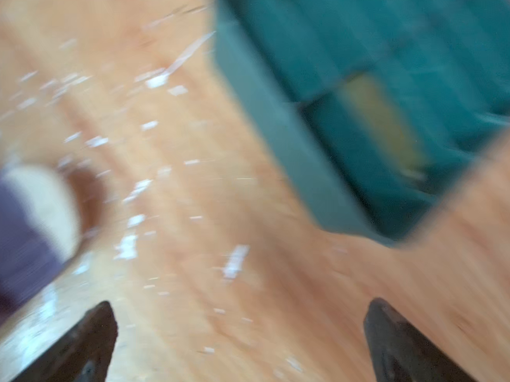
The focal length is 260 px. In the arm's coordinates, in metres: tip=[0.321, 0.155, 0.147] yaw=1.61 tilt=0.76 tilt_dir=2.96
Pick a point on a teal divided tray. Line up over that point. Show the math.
Teal divided tray: pixel (394, 14)
Where the gripper would land: (206, 271)
Offset right in the picture ≈ 0.177 m
Offset up in the picture ≈ 0.229 m
Picture right, in the arm's axes = (cos(yaw), sin(yaw)) = (cos(1.61), sin(1.61)) = (-0.039, 0.999)
Picture up, in the arm's axes = (-sin(yaw), cos(yaw)) = (-0.999, -0.039)
Move = offset right × picture right + offset up × picture up = 0.177 × (-0.039, 0.999) + 0.229 × (-0.999, -0.039) = (-0.236, 0.168) m
Goal = tip + move = (0.321, 0.155) + (-0.236, 0.168) = (0.085, 0.323) m
Distance to move = √((-0.236)² + 0.168²) = 0.290 m
Lined up already (within 0.02 m)? 0.290 ≥ 0.02, so no
